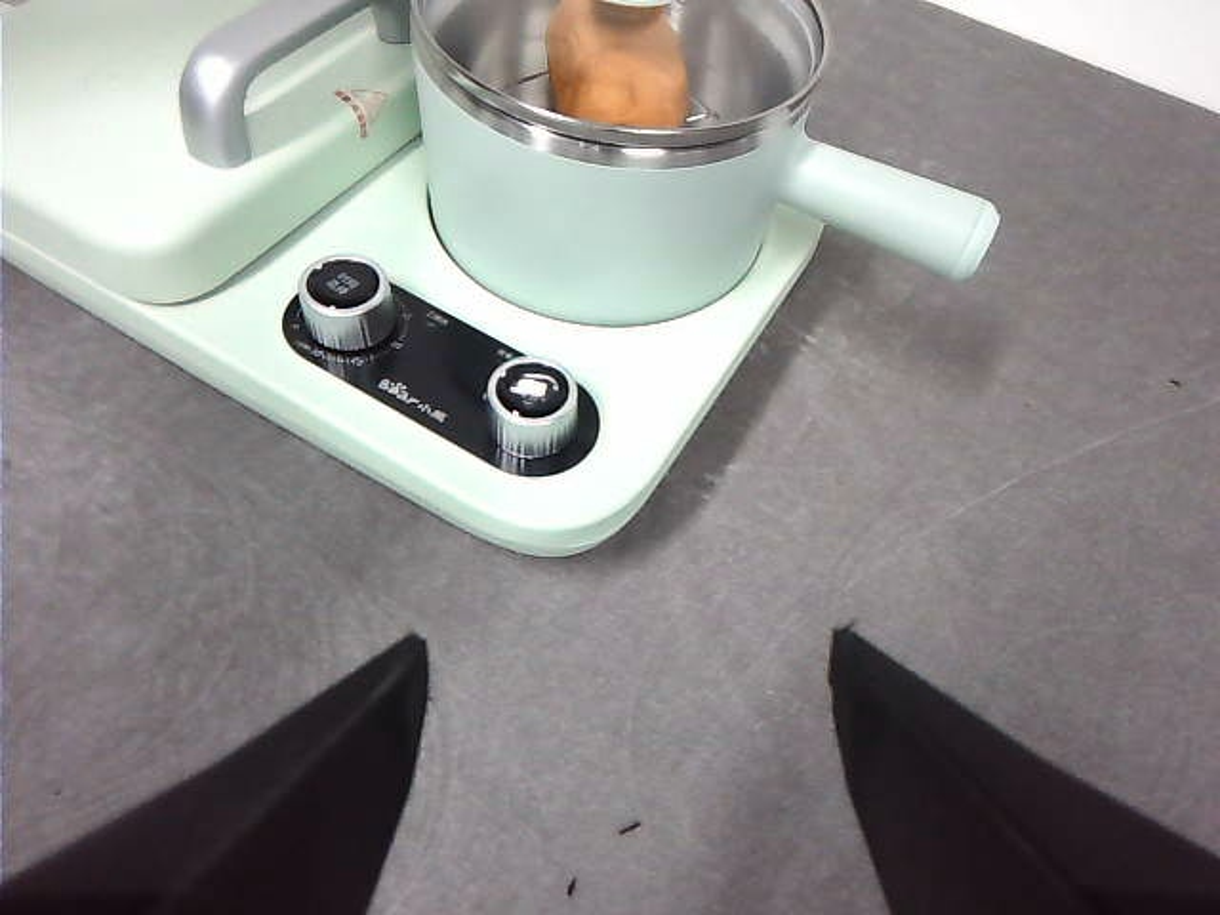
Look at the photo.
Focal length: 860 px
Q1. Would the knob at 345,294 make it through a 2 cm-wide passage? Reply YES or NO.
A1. NO.

